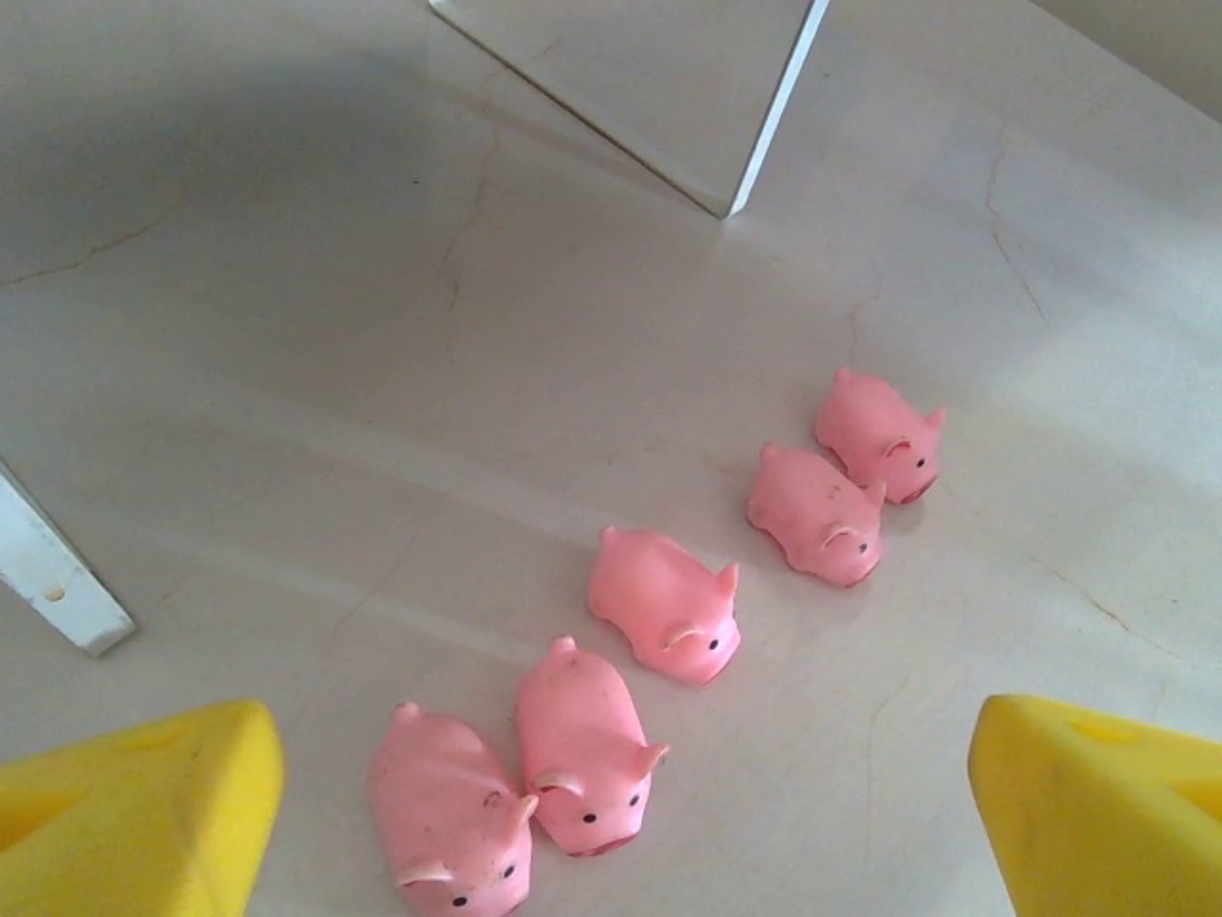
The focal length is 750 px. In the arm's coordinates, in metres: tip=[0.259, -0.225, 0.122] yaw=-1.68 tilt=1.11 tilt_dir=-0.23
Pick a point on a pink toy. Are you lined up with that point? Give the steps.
Pink toy: pixel (451, 816)
Where the gripper would land if lowered vertically: (536, 859)
Offset right in the image ≈ -0.019 m
Offset up in the image ≈ 0.006 m
Image right, in the arm's axes = (cos(yaw), sin(yaw)) = (cos(-1.68), sin(-1.68)) = (-0.109, -0.994)
Image up, in the arm's axes = (-sin(yaw), cos(yaw)) = (0.994, -0.109)
Move = offset right × image right + offset up × image up = -0.019 × (-0.109, -0.994) + 0.006 × (0.994, -0.109) = (0.008, 0.018) m
Goal = tip + move = (0.259, -0.225) + (0.008, 0.018) = (0.267, -0.207) m
Length of the move = √(0.008² + 0.018²) = 0.01970 m
Lined up (within 0.02 m)? 0.01970 < 0.02, so yes
